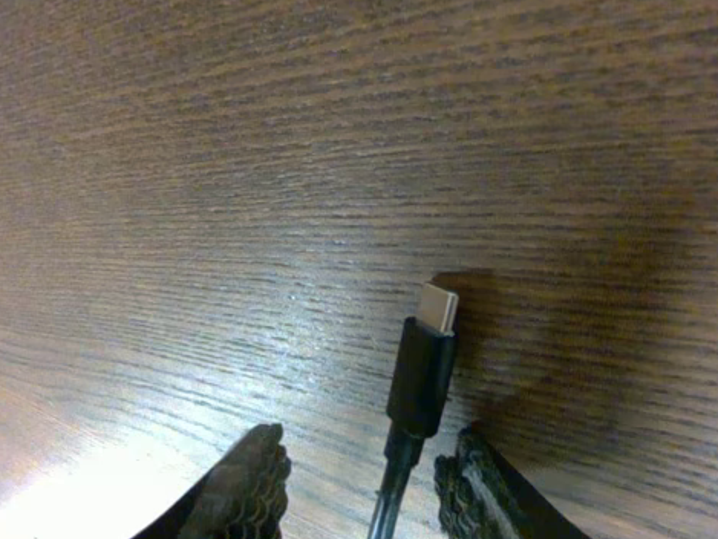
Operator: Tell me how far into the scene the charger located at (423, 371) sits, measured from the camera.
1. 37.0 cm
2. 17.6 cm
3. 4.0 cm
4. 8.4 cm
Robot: 4
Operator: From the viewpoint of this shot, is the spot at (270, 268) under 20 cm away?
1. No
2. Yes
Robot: 2
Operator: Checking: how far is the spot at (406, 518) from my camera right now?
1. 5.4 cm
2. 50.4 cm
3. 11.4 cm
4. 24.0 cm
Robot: 3
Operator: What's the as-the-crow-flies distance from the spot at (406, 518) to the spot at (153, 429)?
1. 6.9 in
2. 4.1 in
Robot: 2
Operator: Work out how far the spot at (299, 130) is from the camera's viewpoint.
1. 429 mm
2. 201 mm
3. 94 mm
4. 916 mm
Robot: 3
